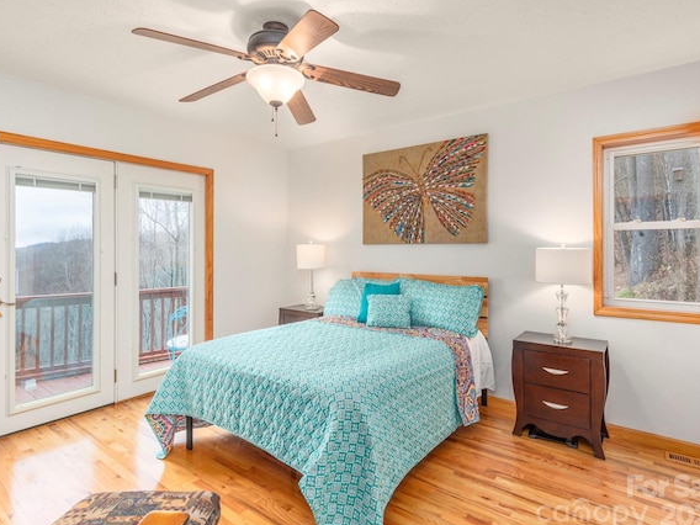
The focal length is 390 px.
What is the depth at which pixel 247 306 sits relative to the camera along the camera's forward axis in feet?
14.6

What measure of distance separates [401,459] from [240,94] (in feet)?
9.18

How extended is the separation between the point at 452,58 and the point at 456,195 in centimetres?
126

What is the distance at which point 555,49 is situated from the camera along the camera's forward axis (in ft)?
7.73

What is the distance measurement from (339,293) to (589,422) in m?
2.22

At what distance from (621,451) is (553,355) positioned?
0.76m

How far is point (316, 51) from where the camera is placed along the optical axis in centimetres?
236

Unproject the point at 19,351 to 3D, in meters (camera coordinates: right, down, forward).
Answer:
(-2.42, 0.65, 2.97)

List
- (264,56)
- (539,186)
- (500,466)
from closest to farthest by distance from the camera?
(264,56) < (500,466) < (539,186)

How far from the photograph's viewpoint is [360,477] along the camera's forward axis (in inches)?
69.3

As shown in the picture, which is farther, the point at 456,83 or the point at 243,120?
the point at 243,120

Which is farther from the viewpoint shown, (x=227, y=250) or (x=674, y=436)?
(x=227, y=250)

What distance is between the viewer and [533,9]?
6.39 feet

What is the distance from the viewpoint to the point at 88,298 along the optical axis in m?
3.30

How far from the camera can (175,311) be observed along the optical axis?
3.88 meters

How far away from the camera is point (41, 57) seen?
2530 mm

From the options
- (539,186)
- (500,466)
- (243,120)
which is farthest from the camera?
(243,120)

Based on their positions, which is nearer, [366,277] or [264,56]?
[264,56]

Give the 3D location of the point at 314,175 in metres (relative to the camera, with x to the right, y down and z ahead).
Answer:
(-0.41, -1.02, 4.60)

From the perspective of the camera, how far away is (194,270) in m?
3.97

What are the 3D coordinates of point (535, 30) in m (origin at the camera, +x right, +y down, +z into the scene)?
(1.04, -1.30, 2.14)

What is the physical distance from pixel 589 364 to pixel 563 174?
1409mm

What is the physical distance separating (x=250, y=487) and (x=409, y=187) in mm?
2737
